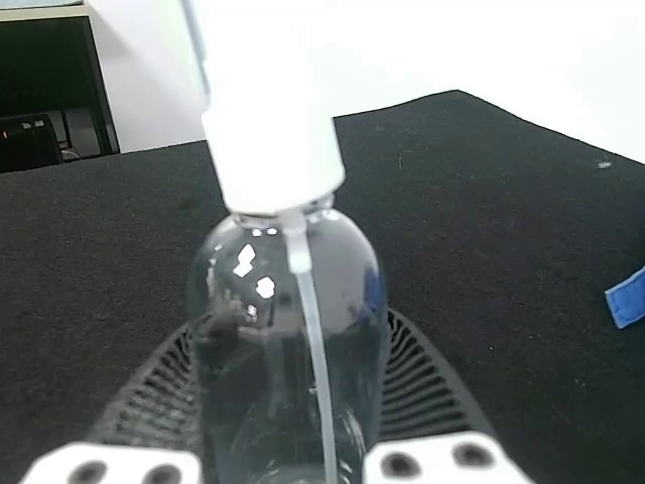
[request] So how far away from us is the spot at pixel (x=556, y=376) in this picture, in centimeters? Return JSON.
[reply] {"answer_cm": 17.6}
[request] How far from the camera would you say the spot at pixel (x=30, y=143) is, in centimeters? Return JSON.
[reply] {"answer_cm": 126.0}
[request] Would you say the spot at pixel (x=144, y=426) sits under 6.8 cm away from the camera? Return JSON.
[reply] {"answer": false}
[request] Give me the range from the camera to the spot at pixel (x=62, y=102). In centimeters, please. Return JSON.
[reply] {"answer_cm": 126.7}
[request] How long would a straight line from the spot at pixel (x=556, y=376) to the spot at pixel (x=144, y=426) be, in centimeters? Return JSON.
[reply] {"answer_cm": 15.4}
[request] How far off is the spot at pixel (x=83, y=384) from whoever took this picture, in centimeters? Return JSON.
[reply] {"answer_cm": 16.4}
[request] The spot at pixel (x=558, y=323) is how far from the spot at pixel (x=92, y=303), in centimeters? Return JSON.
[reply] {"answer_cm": 20.0}
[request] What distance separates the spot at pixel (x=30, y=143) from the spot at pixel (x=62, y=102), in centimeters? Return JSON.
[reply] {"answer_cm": 14.3}
